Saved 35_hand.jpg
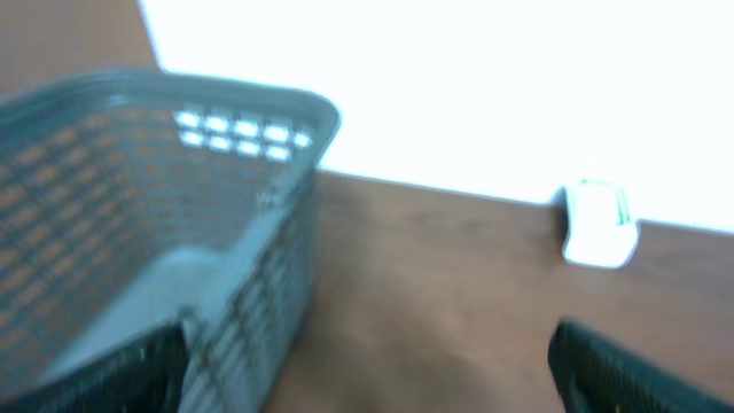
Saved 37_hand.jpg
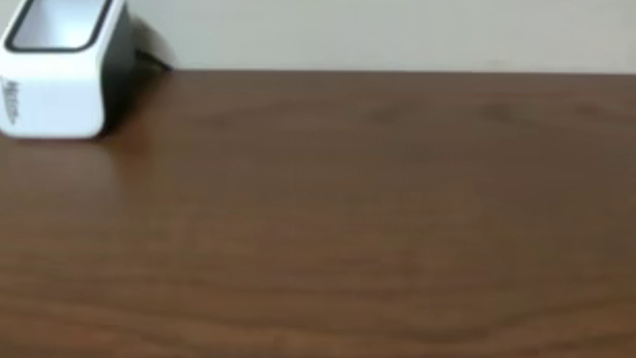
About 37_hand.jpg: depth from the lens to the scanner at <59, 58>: 47 cm
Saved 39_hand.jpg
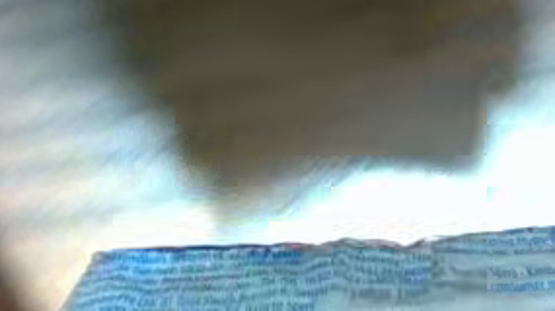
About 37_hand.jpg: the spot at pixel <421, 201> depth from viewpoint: 42 cm
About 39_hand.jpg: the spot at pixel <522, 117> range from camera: 11 cm
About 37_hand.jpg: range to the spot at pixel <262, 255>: 38 cm
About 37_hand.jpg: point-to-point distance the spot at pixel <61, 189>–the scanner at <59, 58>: 9 cm
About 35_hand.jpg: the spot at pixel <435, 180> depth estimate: 71 cm
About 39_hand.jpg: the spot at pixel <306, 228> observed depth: 13 cm
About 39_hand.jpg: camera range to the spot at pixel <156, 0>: 10 cm
